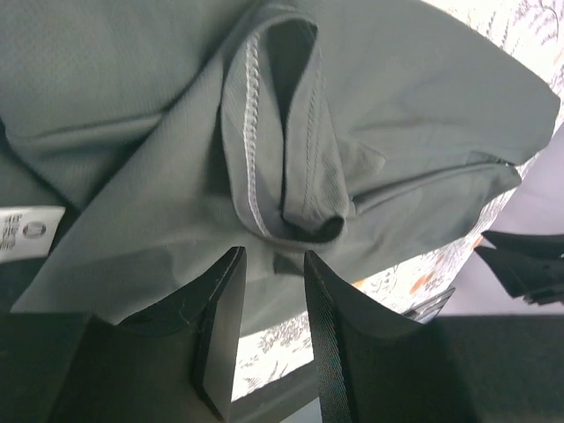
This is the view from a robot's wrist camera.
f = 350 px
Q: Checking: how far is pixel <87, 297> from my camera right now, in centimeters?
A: Approx. 12.7cm.
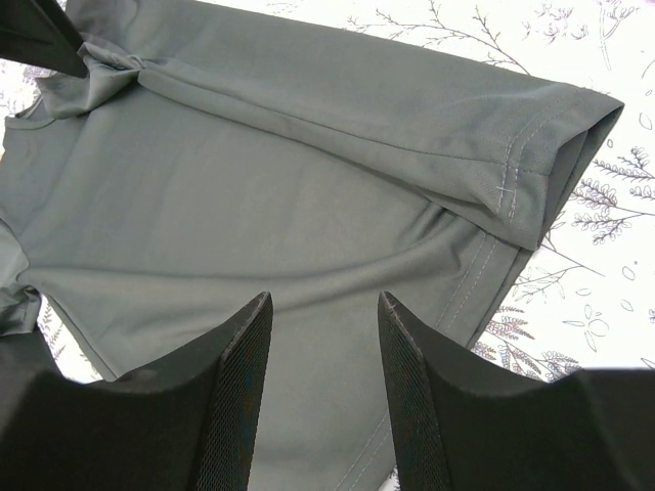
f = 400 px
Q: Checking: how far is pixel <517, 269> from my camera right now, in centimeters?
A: Approx. 21.1cm.
